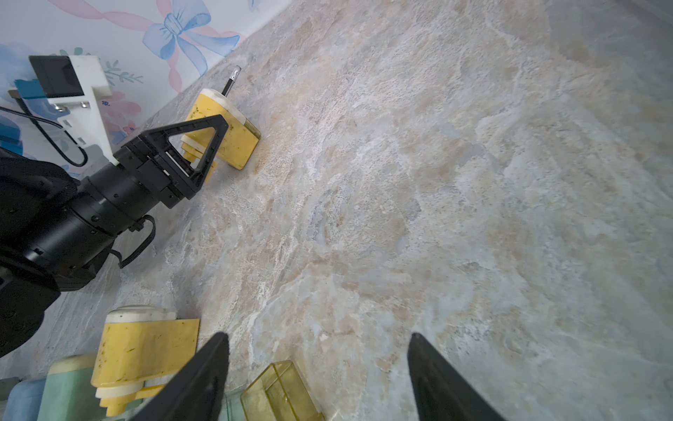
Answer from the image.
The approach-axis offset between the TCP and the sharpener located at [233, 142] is 253 mm.
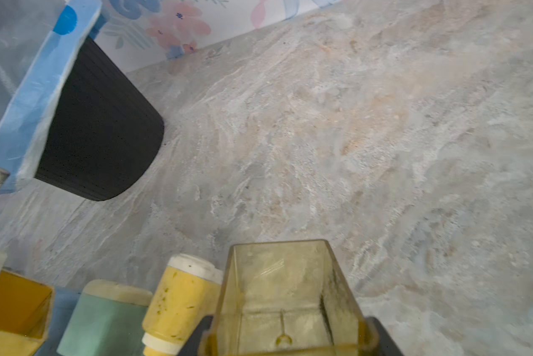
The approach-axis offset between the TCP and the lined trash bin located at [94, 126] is 305 mm.
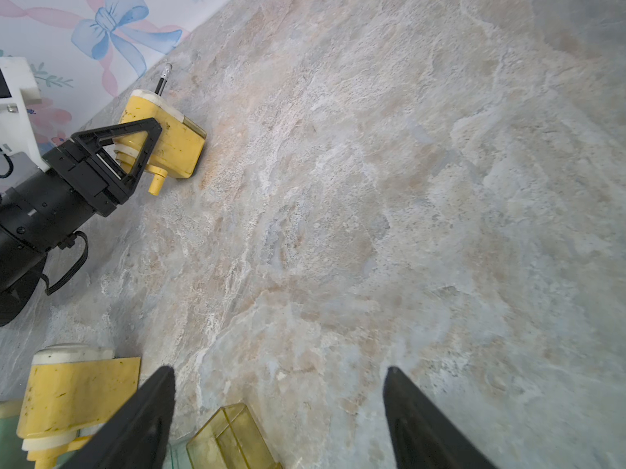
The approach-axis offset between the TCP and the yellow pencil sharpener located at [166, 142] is 248 mm.
